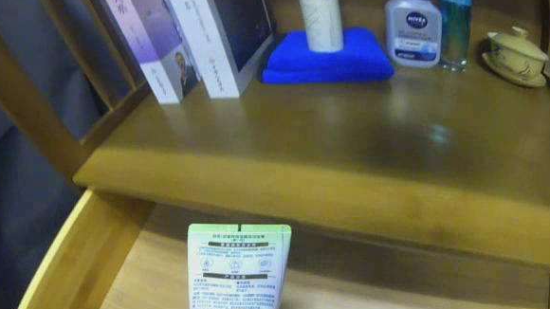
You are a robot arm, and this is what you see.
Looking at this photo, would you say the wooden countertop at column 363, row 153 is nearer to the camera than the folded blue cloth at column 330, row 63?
yes
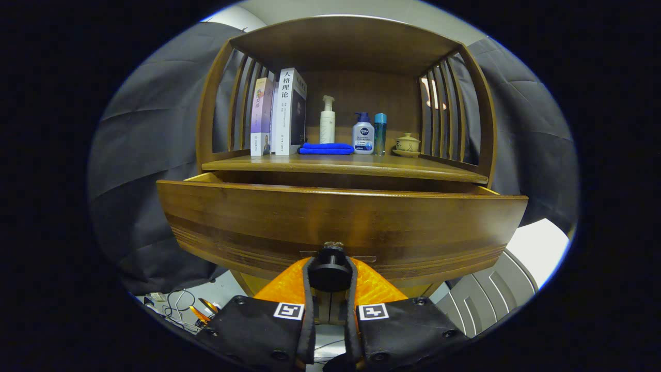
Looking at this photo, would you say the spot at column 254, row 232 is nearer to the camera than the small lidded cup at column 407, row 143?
yes
